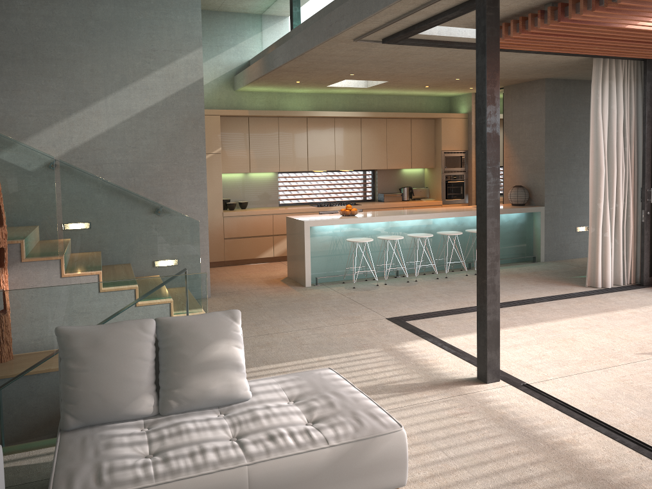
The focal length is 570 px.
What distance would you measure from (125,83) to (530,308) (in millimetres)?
5374

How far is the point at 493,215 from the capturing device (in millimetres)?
4197

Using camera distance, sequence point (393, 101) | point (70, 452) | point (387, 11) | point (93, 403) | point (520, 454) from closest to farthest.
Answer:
point (70, 452), point (93, 403), point (520, 454), point (387, 11), point (393, 101)

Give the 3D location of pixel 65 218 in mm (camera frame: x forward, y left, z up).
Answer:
(5333, 2453, 246)

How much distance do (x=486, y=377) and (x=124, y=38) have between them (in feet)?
17.7

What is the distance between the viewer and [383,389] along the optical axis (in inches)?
170

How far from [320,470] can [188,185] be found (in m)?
4.98

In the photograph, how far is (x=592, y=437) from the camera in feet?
11.5

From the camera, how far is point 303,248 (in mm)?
7724

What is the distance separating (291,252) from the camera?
27.0 ft

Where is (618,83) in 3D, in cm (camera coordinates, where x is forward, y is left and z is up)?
(709, -373, 205)

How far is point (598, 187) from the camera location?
7188mm

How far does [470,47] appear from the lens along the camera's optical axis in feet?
19.9

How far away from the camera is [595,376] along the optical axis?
4.52 m

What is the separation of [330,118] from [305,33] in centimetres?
372

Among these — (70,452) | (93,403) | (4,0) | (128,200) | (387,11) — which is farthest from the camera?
(4,0)

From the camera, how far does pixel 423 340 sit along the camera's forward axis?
5.41 m

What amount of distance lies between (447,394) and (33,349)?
2.76 meters

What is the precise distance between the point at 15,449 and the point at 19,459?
3.9 inches

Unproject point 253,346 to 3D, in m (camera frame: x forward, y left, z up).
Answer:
(5.33, 0.67, -0.94)

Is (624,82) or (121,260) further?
(624,82)

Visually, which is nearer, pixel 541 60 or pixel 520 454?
pixel 520 454

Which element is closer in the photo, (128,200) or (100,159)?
(128,200)
